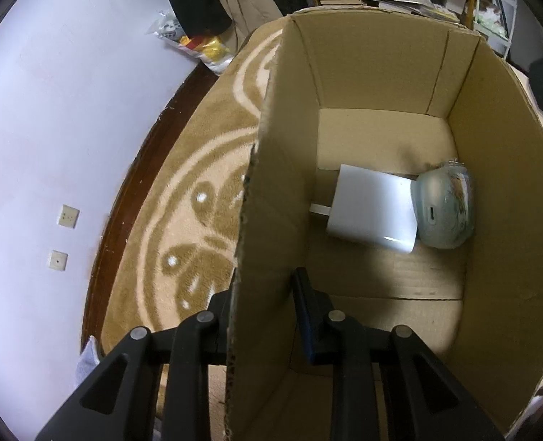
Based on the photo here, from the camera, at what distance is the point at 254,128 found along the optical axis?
233 millimetres

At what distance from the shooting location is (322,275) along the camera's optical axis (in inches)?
6.19

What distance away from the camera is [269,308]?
0.306ft

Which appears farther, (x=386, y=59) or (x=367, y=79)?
(x=367, y=79)

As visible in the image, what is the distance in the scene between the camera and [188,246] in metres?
0.219

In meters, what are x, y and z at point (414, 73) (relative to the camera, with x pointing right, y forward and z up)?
(0.112, 0.117, 0.114)

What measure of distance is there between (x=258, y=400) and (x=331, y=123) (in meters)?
0.214

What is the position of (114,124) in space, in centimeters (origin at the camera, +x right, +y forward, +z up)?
(-66.0, 69.4, 40.4)

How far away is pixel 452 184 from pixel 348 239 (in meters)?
0.078

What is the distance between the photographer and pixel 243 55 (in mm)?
300

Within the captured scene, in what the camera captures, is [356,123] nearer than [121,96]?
Yes

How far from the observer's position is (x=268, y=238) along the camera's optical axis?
0.089 m

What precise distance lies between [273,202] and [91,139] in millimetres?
954

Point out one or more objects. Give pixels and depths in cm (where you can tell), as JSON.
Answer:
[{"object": "white charger block", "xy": [374, 211], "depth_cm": 13.2}, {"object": "open cardboard box", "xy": [502, 183]}, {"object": "pale green cartoon earbud case", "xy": [443, 212], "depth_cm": 10.1}]

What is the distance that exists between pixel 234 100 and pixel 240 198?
14.7 centimetres

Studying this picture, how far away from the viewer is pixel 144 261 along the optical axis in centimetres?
23.8

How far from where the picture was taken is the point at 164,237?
234 millimetres

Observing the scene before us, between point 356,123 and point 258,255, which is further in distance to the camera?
point 356,123
